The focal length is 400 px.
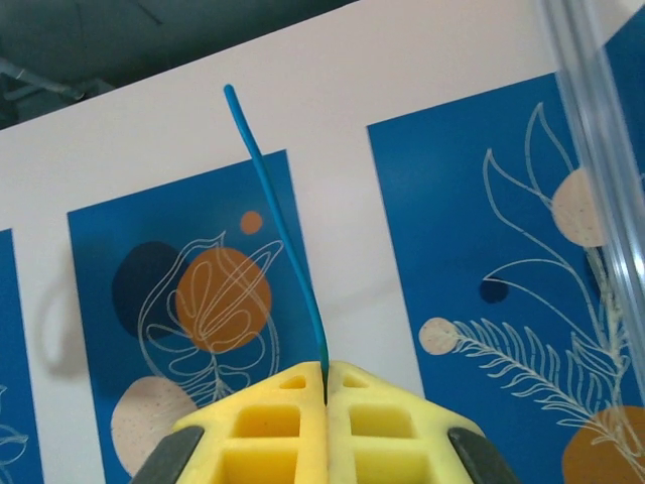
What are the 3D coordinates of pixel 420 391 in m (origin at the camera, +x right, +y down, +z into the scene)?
(0.136, 0.203, 0.534)

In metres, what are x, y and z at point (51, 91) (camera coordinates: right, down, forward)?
(-1.947, -1.093, 2.841)

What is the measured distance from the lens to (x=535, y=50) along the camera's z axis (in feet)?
1.688

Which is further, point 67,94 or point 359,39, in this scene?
point 67,94

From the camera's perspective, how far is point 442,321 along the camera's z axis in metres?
0.531

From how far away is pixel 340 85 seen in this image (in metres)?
0.579

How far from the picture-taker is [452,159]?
53.6 centimetres

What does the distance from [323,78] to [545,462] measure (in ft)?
1.964

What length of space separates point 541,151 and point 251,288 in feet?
1.454

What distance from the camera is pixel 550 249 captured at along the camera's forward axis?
0.502 meters

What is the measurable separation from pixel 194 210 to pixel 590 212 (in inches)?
21.94

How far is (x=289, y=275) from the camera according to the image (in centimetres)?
58.7

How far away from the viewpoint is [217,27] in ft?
8.912

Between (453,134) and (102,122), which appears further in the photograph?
(102,122)

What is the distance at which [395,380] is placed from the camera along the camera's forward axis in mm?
543

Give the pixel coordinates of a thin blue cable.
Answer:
(287, 243)

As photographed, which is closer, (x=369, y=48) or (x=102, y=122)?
(x=369, y=48)

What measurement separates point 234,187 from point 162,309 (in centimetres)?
22.9
